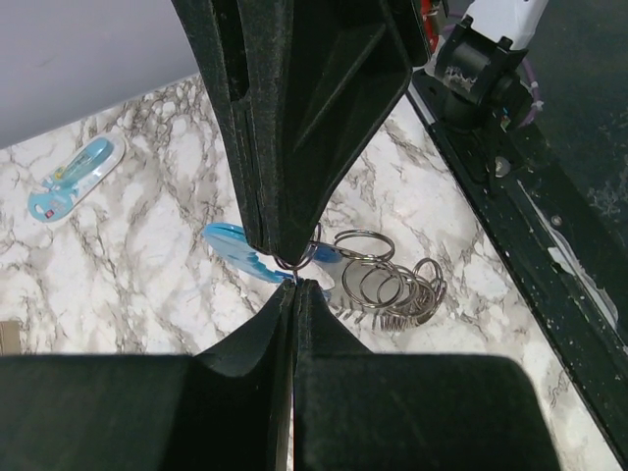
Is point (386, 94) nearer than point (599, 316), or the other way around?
point (386, 94)

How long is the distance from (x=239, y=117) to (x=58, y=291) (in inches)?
20.99

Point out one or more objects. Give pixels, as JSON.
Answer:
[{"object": "strap", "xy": [231, 244]}, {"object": "loose rings", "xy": [392, 290]}, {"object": "small ring", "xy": [295, 268]}]

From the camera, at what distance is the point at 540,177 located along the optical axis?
0.494 m

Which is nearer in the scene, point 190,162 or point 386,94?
point 386,94

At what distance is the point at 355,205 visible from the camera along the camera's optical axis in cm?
51.1

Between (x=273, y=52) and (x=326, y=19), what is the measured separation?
32 mm

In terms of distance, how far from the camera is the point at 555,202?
1.575 ft

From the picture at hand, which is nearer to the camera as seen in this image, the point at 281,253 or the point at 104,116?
the point at 281,253

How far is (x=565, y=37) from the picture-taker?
56.3cm

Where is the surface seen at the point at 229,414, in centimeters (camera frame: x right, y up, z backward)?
(-1.1, -2.1, -4.6)

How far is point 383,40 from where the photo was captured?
0.400 ft

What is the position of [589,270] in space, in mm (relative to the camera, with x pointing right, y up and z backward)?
(319, -35, -448)

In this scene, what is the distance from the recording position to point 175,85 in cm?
61.9

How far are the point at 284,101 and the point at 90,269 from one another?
0.523m

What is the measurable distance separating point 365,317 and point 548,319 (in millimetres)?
208

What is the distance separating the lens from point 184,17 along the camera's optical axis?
0.348 ft

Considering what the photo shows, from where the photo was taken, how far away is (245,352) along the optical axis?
0.079 meters
